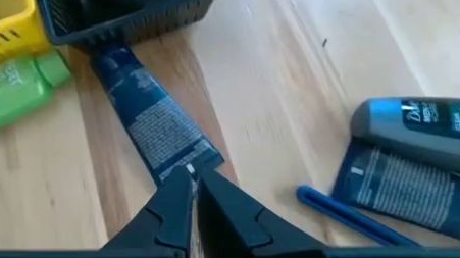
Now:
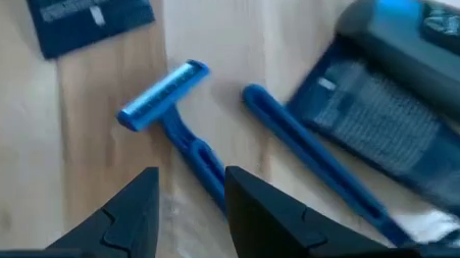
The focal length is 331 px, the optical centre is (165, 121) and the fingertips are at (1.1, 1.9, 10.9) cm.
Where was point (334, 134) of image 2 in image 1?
[373, 206]
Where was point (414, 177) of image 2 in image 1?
[452, 228]
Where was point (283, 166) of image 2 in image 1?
[344, 236]
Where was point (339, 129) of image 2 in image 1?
[375, 202]
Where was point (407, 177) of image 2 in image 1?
[446, 229]
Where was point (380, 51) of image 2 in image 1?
[384, 142]
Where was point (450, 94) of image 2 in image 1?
[448, 161]
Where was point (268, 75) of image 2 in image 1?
[312, 177]
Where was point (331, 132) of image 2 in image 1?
[371, 205]
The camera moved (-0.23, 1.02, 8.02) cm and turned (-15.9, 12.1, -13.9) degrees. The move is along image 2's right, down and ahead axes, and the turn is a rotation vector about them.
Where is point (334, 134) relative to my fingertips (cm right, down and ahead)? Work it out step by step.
Match in image 1: (373, 206)
Lens distortion: small
Without the rotation = (373, 206) rotated by (15.9, -12.1, 13.9) degrees = (267, 143)
Shift in x = 267 - 334 = -67 px
Pixels from centre = 267 - 165 = 102 px
Depth = (focal length * move right - pixels from centre * move ahead) / shift = (331 * (-0.23) - 102 * 8.02) / (-67) = (-76.13 - 818.04) / (-67) = -894.17 / (-67) = 13.3 cm
Right of the camera = (x - centre x) * depth / focal length = (334 - 165) * 13.3 / 331 = 6.8 cm
Down from the camera = (y - centre y) * depth / focal length = (134 - 121) * 13.3 / 331 = 0.5 cm
From the fingertips = (right, down, depth) - fingertips = (6.8, 0.5, 13.3) - (1.1, 1.9, 10.9) = (5.7, -1.4, 2.4) cm
Between the fingers? no
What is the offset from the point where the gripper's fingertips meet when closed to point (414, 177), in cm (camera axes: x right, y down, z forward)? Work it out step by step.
Match in image 1: (452, 228)
Lens distortion: small
Without the rotation = (452, 228) rotated by (15.9, -12.1, 13.9) degrees = (318, 171)
Shift in x = 318 - 414 = -96 px
Pixels from centre = 318 - 165 = 153 px
Depth = (focal length * move right - pixels from centre * move ahead) / shift = (331 * (-0.23) - 153 * 8.02) / (-96) = (-76.13 - 1227.06) / (-96) = -1303.19 / (-96) = 13.6 cm
Right of the camera ≈ 10.4 cm
Down from the camera ≈ 2.4 cm
From the fingertips = (right, down, depth) - fingertips = (10.4, 2.4, 13.6) - (1.1, 1.9, 10.9) = (9.3, 0.5, 2.7) cm
Between the fingers? no
